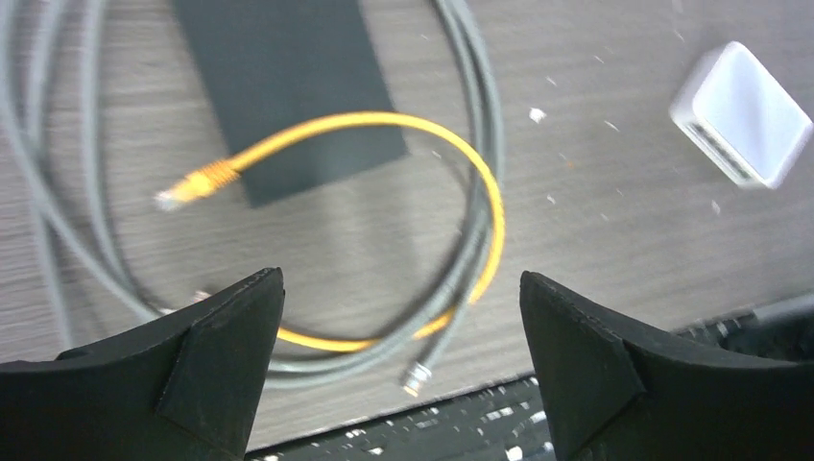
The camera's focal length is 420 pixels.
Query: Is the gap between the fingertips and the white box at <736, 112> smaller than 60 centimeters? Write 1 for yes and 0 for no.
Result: 1
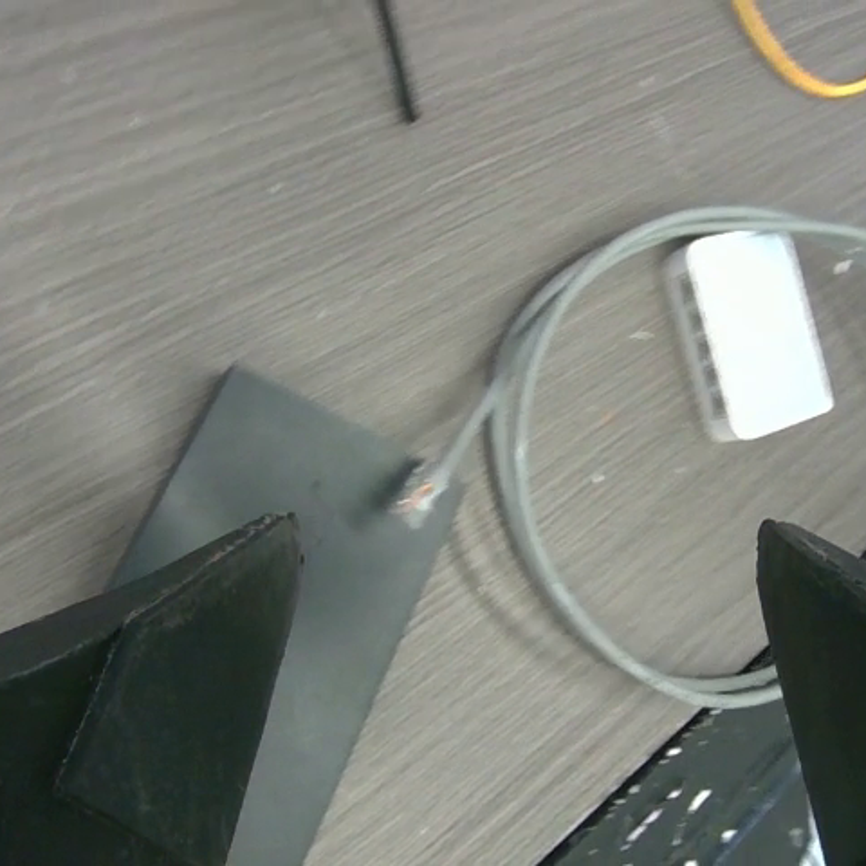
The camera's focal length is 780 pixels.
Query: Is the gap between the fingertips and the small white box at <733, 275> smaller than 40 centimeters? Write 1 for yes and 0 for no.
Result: 1
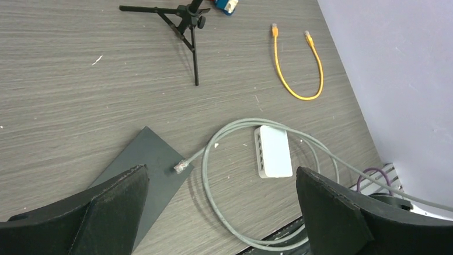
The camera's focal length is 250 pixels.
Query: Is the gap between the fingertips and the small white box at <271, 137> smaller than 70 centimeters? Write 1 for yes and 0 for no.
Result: 1
